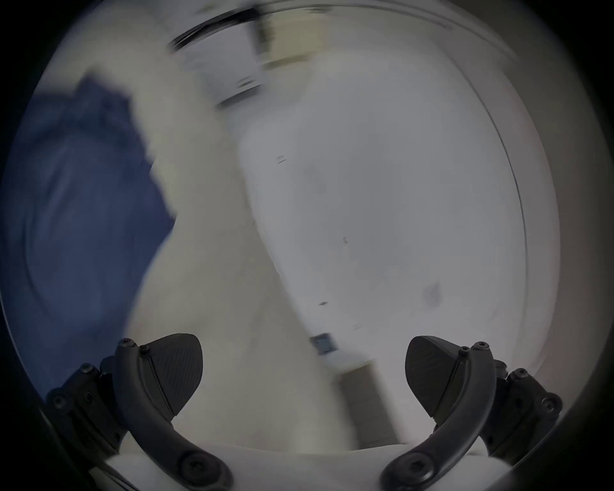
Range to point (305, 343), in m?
Depth: 0.985 m.

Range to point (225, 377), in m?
Depth: 0.304 m.

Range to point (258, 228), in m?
Depth: 1.128 m.

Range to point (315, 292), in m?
Depth: 1.172 m.

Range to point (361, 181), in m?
Depth: 1.095 m.

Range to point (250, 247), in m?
Depth: 0.808 m.

